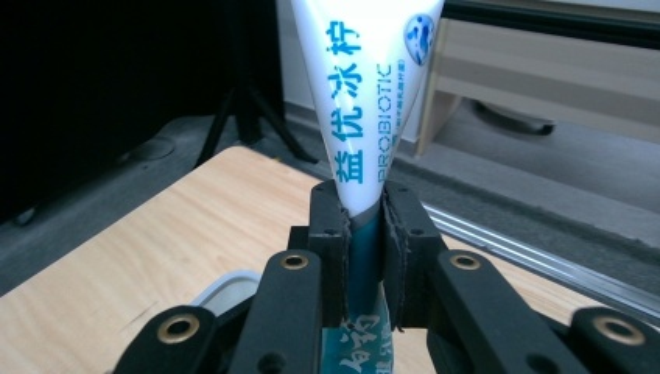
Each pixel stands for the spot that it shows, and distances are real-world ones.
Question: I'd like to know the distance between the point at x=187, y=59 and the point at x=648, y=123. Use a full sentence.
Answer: The point at x=187, y=59 and the point at x=648, y=123 are 171.1 centimetres apart.

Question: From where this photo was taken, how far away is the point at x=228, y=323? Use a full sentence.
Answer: Along the camera's viewing axis, the point at x=228, y=323 is 6.5 centimetres out.

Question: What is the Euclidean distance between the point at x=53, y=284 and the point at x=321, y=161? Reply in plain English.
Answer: Straight-line distance, the point at x=53, y=284 to the point at x=321, y=161: 121.5 centimetres.

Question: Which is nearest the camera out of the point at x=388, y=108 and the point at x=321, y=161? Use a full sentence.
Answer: Between the point at x=388, y=108 and the point at x=321, y=161, the lens is nearest to the point at x=388, y=108.

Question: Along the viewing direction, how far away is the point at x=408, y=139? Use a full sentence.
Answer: From where the picture was taken, the point at x=408, y=139 is about 152.6 centimetres away.

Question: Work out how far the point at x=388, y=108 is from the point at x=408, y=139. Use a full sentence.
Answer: The vector from the point at x=388, y=108 to the point at x=408, y=139 has a length of 149.7 centimetres.

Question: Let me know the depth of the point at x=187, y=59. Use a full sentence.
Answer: The distance between the camera and the point at x=187, y=59 comes out to 149.7 centimetres.

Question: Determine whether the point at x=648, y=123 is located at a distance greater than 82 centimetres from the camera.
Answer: Yes

